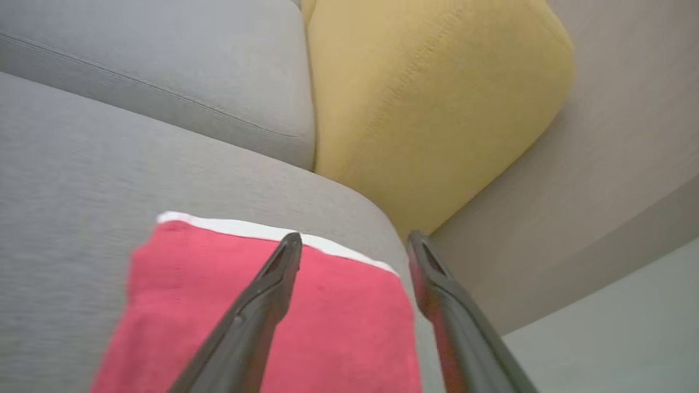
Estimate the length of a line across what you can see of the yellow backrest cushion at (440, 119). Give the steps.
Actual size ~ 41.1 cm
Endpoints: (317, 119), (551, 119)
Apparent size = 551 - 317 = 234 px
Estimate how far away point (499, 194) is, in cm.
51.7
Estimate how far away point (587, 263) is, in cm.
44.3
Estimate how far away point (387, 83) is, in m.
0.38
